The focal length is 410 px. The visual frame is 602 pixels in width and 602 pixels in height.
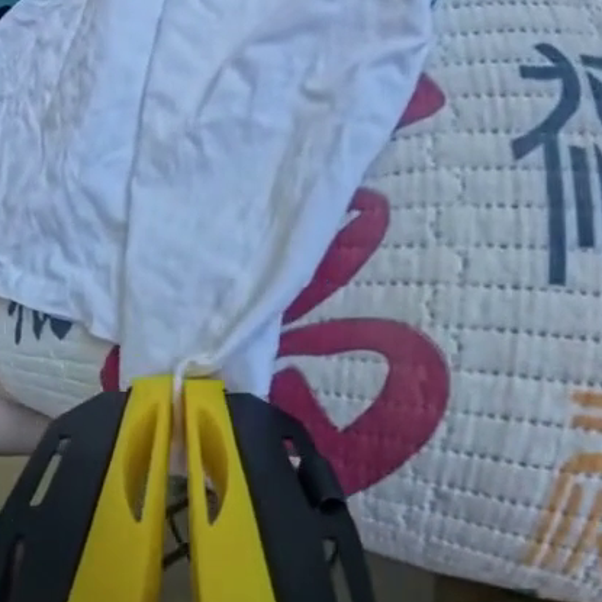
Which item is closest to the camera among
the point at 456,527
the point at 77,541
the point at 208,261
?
the point at 77,541

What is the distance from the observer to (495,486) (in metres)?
0.13

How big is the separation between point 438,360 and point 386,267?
0.04 m

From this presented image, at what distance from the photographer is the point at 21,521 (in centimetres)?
5.5

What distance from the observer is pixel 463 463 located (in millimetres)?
131

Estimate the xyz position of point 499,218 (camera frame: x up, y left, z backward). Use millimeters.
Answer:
(29, -67, -134)

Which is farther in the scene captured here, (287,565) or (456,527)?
(456,527)

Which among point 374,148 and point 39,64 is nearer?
point 374,148

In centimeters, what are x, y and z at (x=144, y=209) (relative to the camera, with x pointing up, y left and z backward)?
(4.5, 7.0, -18.0)

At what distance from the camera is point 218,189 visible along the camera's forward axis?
17.2 centimetres

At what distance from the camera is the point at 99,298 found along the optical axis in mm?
200

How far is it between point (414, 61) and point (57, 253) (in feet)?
0.69

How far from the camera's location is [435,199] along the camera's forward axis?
0.14 m

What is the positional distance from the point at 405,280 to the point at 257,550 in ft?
0.34

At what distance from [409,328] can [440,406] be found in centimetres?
2.8

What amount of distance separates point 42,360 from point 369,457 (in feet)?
0.70

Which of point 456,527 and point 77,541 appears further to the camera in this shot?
point 456,527

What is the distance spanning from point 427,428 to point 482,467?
23 mm

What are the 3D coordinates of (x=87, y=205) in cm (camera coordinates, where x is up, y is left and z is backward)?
(5.7, 11.2, -20.3)

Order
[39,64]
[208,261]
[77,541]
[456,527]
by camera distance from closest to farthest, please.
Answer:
[77,541] → [456,527] → [208,261] → [39,64]

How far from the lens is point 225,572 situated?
0.191 ft

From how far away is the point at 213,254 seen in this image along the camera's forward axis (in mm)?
168

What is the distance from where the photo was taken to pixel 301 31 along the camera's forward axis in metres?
0.16
